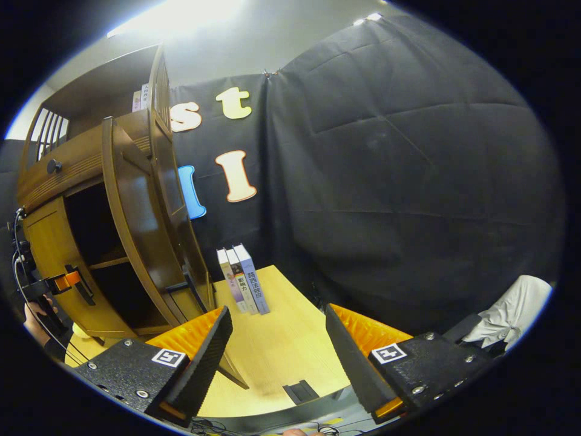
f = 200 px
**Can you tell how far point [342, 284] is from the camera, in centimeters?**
75.3 cm or so.

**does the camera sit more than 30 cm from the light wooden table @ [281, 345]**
yes

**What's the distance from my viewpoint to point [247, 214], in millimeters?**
Estimated at 1040 mm.

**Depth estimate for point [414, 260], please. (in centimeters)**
About 47.7 cm.

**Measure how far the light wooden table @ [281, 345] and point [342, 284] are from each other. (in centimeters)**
Approximately 42.0 cm.

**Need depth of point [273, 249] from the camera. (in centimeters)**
110.2 cm, roughly.

